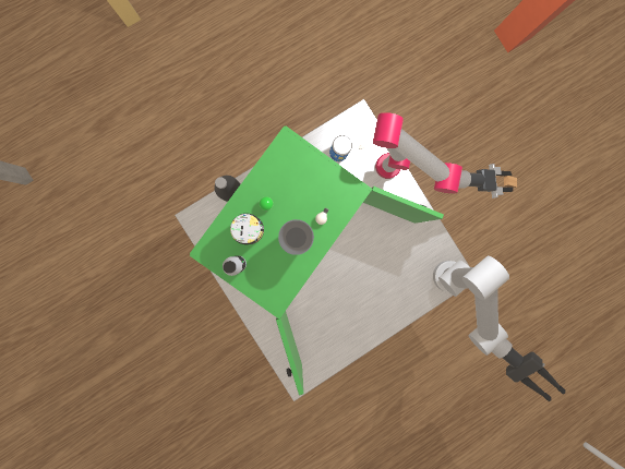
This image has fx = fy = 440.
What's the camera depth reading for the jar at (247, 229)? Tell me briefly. The jar at (247, 229) has a depth from the camera of 1.12m.
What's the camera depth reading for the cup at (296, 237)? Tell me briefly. The cup at (296, 237) has a depth from the camera of 1.22m.
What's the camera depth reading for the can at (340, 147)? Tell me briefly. The can at (340, 147) has a depth from the camera of 1.40m.
